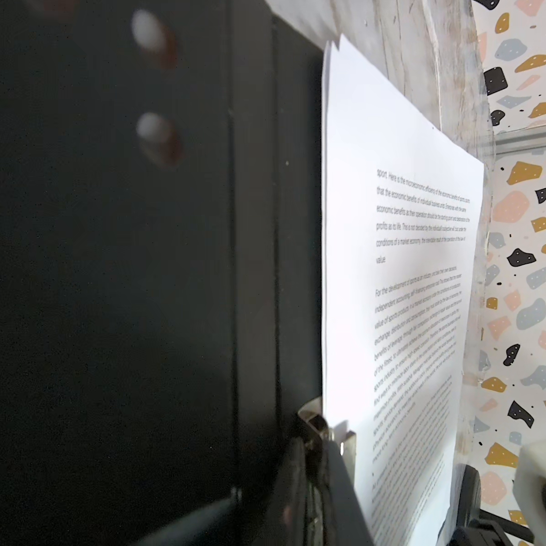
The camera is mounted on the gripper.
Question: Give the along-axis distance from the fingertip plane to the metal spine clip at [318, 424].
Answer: 0.4 inches

